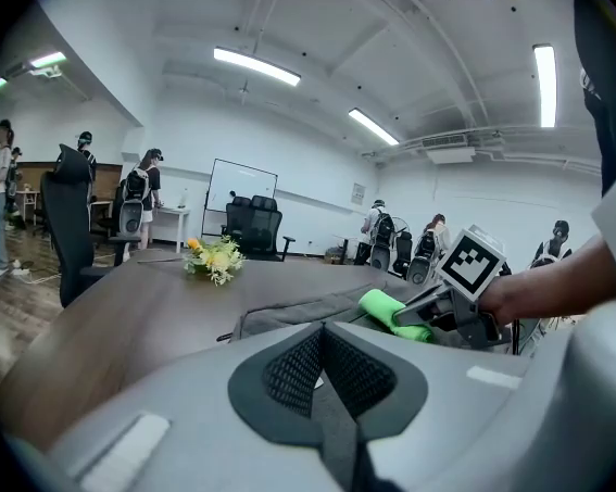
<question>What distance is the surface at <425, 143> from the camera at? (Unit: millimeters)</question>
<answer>Estimated at 2341 mm.</answer>
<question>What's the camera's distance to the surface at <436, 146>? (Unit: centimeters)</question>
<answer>Somewhere near 218.2 cm.</answer>
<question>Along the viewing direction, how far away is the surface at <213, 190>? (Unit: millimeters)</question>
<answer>2547 mm or so.</answer>
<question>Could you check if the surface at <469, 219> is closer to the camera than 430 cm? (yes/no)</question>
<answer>yes</answer>
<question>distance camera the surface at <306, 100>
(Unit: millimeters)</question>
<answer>It's 2524 mm away.</answer>
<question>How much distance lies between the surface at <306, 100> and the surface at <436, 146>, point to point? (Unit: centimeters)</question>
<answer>Straight line: 257.7 cm.</answer>
